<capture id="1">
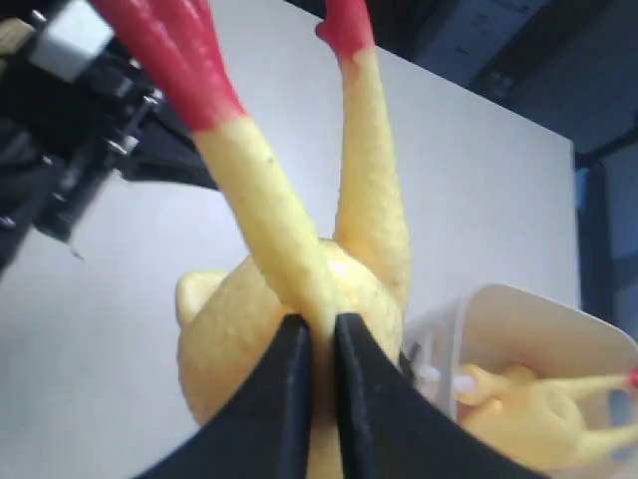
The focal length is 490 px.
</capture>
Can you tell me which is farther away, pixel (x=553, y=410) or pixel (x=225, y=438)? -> pixel (x=553, y=410)
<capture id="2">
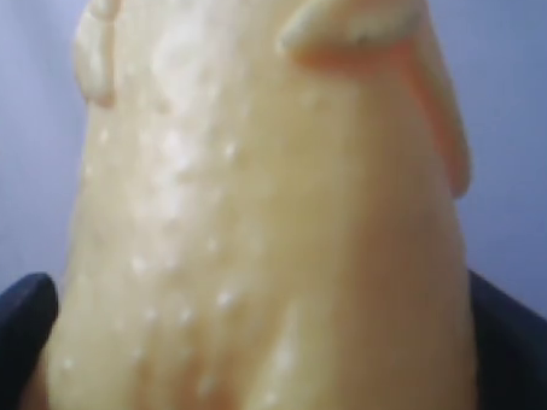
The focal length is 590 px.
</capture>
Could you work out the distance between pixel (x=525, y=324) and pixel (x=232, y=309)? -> 4.8 centimeters
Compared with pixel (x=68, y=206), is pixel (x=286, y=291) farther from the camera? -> no
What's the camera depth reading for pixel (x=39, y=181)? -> 56.6 centimeters
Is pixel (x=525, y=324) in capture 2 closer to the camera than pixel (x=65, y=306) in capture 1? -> yes
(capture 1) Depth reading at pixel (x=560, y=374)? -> 60.6 centimeters
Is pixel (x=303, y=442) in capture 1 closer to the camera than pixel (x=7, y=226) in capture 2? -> yes
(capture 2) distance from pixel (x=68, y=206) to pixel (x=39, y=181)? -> 3.7 centimeters
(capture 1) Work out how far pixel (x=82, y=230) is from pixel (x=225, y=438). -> 48.0 centimeters
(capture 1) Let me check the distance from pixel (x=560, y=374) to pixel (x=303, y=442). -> 63.5 centimeters
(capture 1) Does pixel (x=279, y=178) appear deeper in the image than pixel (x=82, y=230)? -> no
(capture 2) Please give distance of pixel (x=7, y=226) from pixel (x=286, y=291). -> 59.7 centimeters
